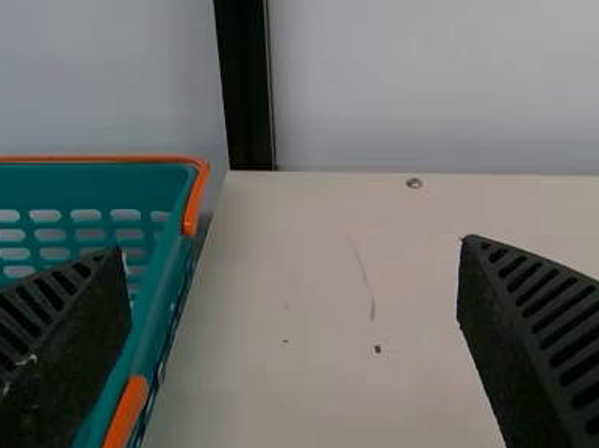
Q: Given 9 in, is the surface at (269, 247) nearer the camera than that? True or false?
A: false
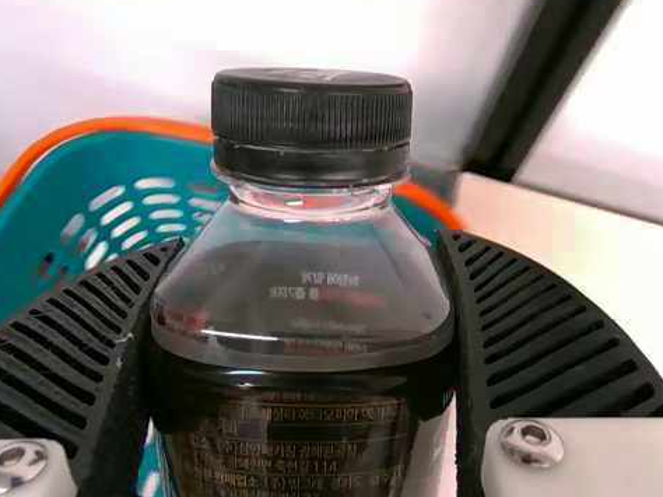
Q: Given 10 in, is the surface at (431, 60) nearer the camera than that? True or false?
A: false
